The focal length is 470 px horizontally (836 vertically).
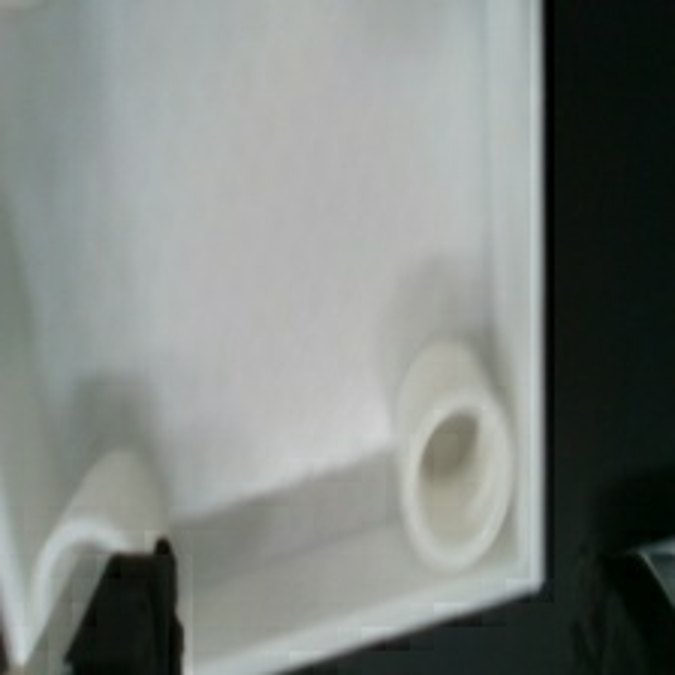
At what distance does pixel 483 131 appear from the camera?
0.508ft

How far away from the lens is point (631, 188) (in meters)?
0.16

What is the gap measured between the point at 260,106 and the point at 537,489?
11.8 centimetres

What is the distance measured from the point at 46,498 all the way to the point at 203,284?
63mm

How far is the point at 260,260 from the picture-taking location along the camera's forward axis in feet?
0.52

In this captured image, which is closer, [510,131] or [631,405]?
[510,131]

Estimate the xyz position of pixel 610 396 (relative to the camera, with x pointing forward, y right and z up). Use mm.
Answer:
(175, 98, -13)

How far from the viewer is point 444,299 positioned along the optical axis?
164 millimetres

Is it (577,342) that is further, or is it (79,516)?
(577,342)

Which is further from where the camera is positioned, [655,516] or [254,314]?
[655,516]

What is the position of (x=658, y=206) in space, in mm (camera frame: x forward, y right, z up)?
(163, 108, 24)

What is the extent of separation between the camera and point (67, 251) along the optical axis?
0.15 m

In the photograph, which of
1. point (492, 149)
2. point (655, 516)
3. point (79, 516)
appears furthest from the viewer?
point (655, 516)

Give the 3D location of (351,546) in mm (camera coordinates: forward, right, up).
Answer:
(174, 3, -44)

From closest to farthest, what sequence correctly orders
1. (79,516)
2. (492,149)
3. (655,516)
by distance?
(79,516), (492,149), (655,516)

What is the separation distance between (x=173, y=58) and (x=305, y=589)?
108 mm

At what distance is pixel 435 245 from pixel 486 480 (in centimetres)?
4.9

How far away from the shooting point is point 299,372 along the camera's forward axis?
6.49 inches

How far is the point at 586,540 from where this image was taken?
18.5 cm

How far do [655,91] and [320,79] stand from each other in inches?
4.32

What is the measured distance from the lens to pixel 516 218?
156mm

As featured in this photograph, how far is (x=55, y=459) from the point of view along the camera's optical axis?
0.16 meters

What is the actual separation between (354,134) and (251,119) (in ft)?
0.11
